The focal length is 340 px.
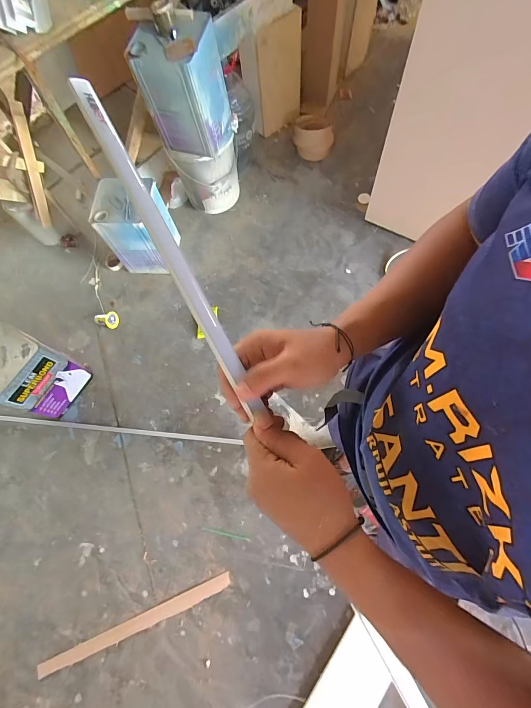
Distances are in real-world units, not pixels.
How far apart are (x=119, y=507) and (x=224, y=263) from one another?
1121 mm

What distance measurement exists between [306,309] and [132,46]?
1.087 meters

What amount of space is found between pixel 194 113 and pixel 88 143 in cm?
115.1

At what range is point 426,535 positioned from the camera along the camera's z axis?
293 mm

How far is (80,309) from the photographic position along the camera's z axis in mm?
1554

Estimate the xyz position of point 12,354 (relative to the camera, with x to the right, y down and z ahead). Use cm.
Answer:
(-84.8, 0.1, 112.6)

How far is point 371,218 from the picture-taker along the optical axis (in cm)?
152.0

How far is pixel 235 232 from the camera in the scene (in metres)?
1.621

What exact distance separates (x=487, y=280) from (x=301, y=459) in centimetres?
18.0

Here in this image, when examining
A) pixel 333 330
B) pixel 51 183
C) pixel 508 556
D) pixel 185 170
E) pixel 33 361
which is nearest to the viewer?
pixel 508 556

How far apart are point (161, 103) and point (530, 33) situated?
3.656 feet

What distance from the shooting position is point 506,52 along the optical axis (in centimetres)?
94.2

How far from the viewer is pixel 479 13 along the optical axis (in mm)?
855

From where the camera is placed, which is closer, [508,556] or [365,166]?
[508,556]

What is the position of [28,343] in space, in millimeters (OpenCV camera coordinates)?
(-805, -36, 1138)

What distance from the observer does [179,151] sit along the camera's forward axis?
1385 millimetres

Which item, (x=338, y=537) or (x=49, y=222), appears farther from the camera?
(x=49, y=222)

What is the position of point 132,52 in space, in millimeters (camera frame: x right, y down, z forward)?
(-437, -990, 1102)

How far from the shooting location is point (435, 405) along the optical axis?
0.250 m

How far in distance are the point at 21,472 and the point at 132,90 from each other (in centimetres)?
225.7

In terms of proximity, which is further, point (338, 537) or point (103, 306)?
point (103, 306)

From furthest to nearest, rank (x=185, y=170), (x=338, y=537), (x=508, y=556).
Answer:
(x=185, y=170) > (x=338, y=537) > (x=508, y=556)

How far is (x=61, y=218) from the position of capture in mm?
1589
